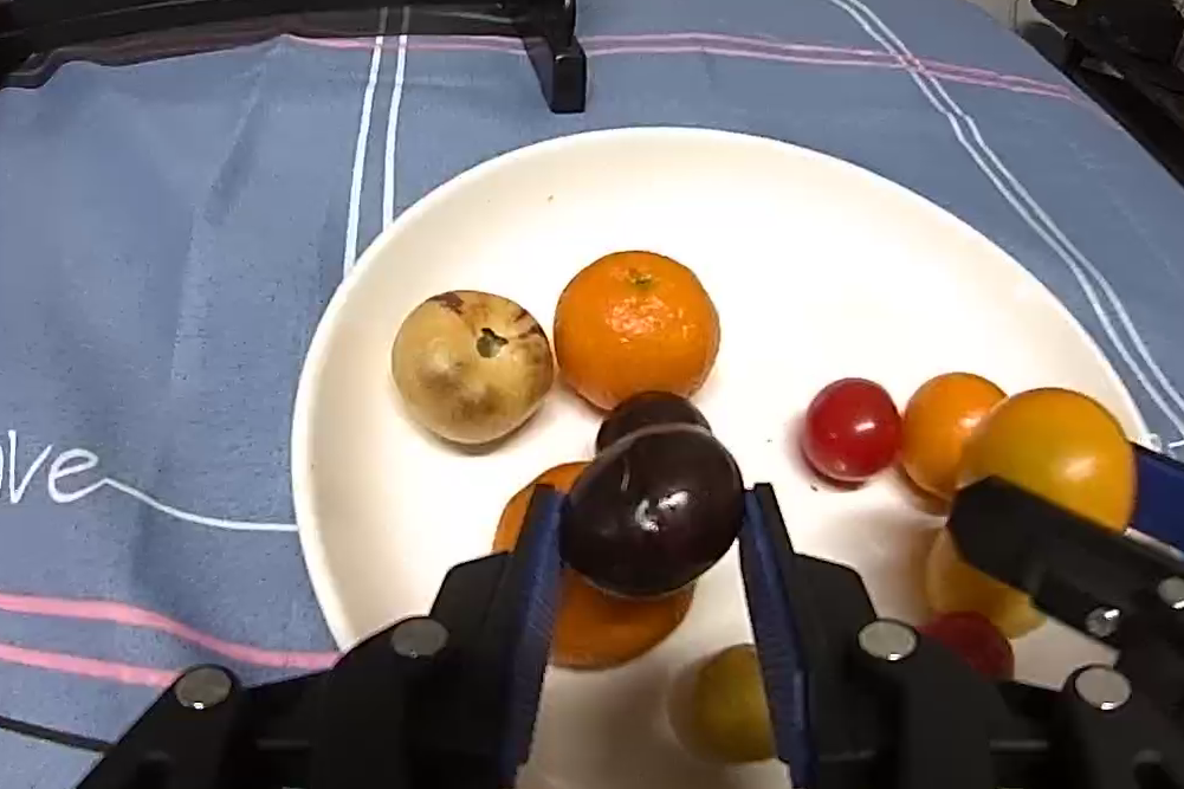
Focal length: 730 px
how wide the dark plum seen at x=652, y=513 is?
around 3.0 cm
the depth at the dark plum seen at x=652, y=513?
around 10.5 cm
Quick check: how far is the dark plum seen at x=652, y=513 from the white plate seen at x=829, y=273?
around 17.6 cm
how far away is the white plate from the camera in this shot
around 26.2 cm
